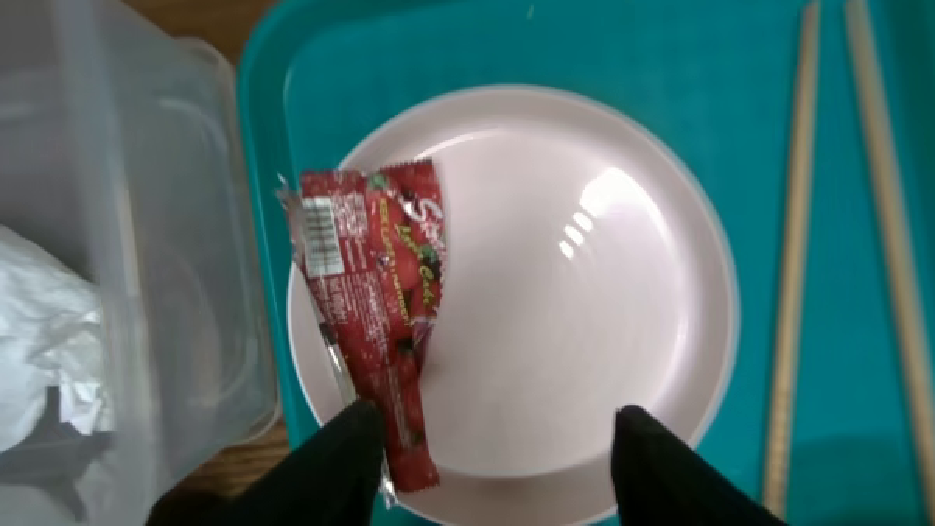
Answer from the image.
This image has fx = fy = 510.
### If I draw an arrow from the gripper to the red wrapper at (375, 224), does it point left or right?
left

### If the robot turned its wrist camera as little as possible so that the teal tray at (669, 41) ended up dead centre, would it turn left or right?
right

